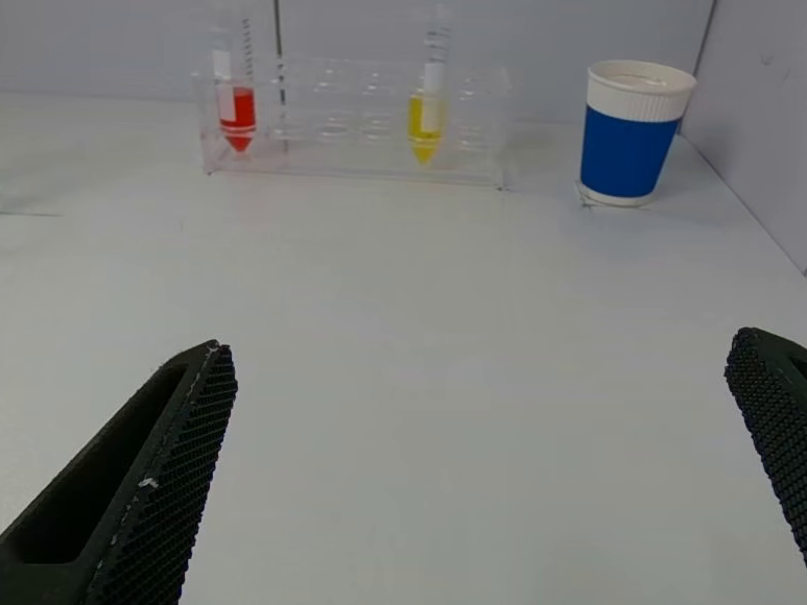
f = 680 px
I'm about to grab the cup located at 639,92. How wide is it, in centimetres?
6.3 cm

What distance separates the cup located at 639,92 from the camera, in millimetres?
461 mm or so.

